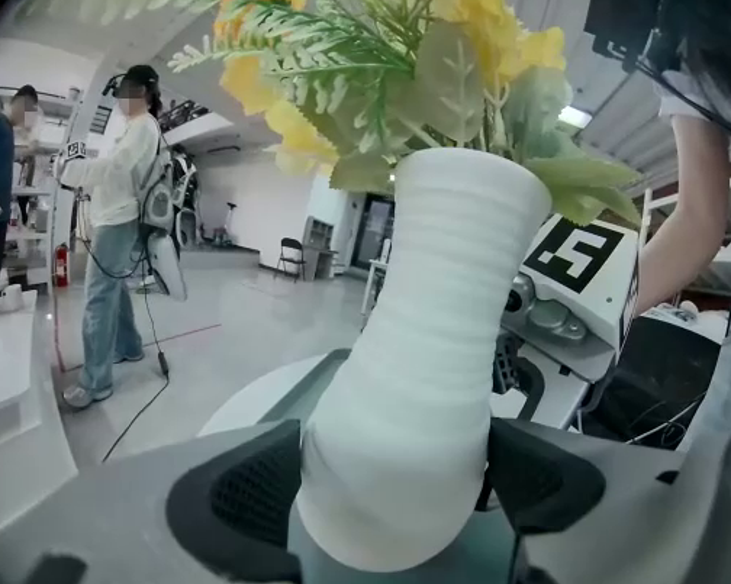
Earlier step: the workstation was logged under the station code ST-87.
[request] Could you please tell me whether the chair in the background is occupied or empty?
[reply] The chair in the background is empty.
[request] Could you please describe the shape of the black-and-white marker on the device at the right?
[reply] Roughly square
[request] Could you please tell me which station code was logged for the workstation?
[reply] ST-87
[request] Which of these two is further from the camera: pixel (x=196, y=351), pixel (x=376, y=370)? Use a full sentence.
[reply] Comparing pixel (x=196, y=351) with pixel (x=376, y=370), the object at greater depth is pixel (x=196, y=351).
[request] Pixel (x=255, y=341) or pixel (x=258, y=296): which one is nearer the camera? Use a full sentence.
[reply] Comparing pixel (x=255, y=341) with pixel (x=258, y=296), the nearer to the camera is pixel (x=255, y=341).
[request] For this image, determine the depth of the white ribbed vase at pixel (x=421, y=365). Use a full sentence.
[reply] The camera is separated from the white ribbed vase at pixel (x=421, y=365) by 6.6 cm.
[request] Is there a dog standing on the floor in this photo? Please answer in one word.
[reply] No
